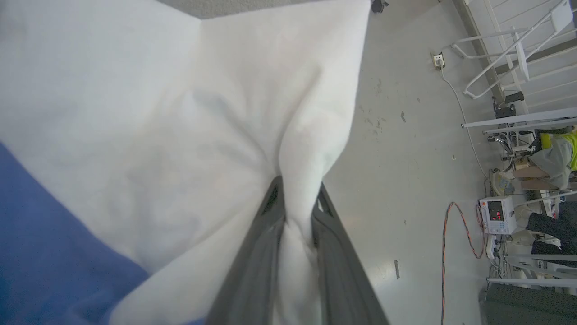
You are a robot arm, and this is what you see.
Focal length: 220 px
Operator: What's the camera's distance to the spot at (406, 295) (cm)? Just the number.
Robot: 84.4
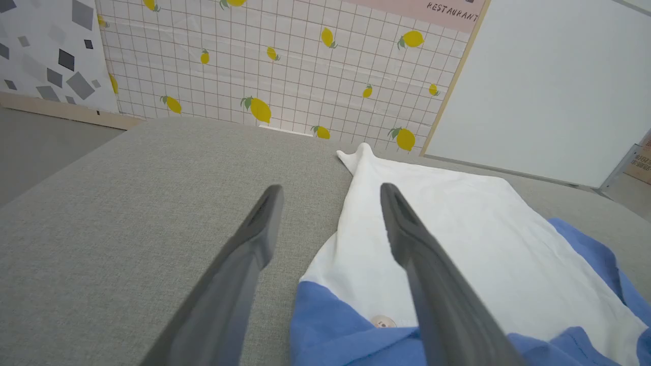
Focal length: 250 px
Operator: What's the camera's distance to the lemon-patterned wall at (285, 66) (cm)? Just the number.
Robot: 88.7
